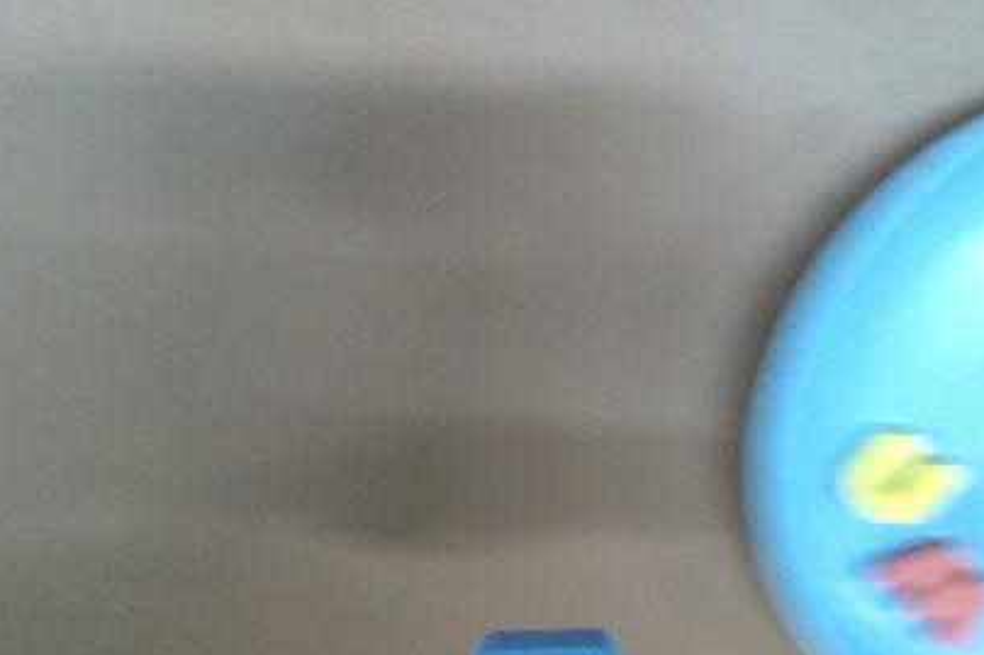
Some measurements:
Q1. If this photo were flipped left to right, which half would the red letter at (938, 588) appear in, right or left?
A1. Left.

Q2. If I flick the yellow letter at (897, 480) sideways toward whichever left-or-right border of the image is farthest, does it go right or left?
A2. Left.

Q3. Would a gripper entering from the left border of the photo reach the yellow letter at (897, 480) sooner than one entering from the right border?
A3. No.

